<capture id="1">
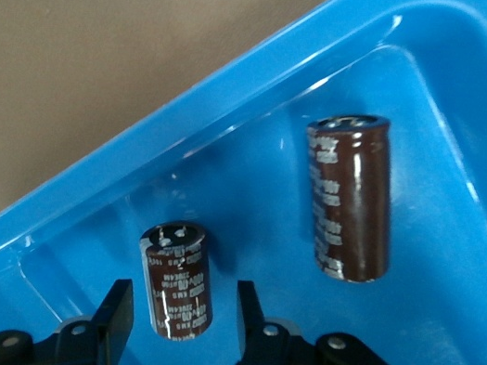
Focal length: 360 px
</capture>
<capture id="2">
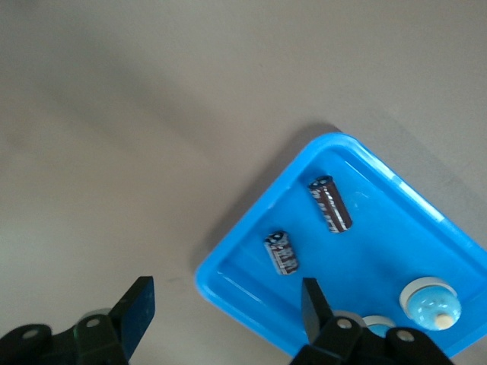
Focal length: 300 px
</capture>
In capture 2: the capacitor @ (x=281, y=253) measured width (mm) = 27
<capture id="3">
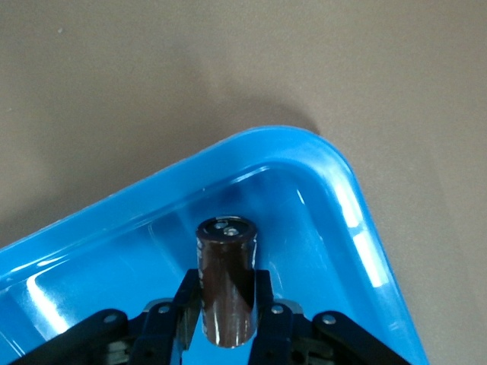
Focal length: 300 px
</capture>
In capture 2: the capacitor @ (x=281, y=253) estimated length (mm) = 52
